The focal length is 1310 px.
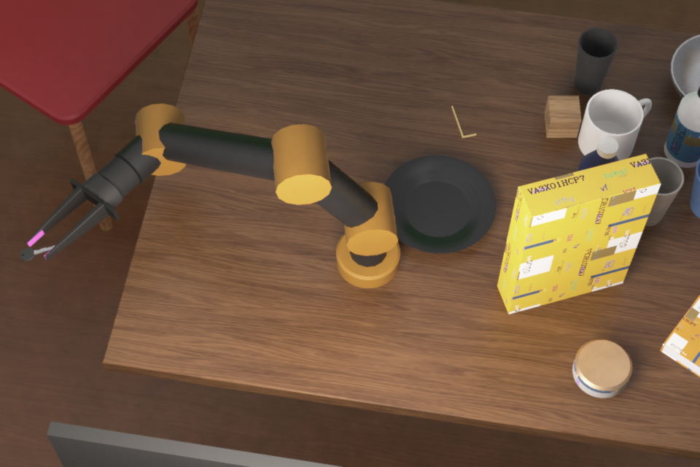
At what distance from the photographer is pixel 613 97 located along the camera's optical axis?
214.3 centimetres

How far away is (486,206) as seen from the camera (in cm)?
209.7

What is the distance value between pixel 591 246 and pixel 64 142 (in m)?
1.688

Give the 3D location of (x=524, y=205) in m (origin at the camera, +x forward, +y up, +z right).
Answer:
(1.785, 0.038, 0.239)

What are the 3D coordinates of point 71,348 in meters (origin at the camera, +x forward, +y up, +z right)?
(2.916, -0.256, -0.621)

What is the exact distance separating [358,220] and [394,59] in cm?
47.2

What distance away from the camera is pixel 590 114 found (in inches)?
85.32

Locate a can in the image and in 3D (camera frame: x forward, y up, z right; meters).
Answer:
(602, 368), at (1.933, -0.199, 0.374)

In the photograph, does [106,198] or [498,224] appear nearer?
[106,198]

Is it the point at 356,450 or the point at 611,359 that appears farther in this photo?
the point at 356,450

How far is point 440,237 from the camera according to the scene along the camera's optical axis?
208.1 cm

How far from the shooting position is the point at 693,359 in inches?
76.78

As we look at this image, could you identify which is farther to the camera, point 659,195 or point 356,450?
point 356,450

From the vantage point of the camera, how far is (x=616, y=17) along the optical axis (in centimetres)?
340.1

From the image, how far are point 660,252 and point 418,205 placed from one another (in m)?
0.393

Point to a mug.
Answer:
(612, 121)

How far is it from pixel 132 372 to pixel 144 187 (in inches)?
47.19

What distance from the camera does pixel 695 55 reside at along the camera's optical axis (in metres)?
2.251

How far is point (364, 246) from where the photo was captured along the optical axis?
193.7cm
